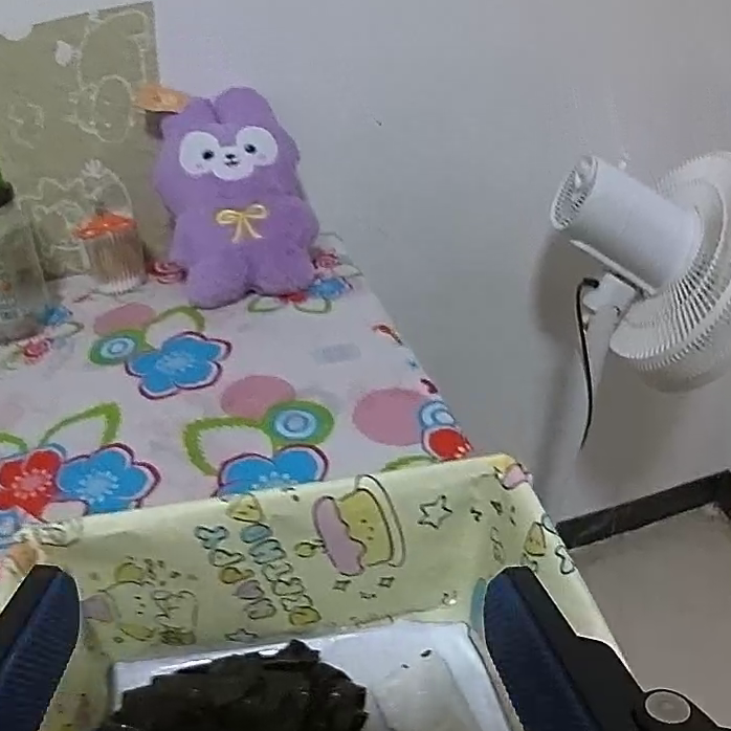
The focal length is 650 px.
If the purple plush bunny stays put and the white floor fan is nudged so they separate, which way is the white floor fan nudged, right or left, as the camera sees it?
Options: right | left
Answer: right
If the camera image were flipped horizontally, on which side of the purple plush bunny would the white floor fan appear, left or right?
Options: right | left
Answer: left
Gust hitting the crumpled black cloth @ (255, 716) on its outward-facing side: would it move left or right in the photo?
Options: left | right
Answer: right
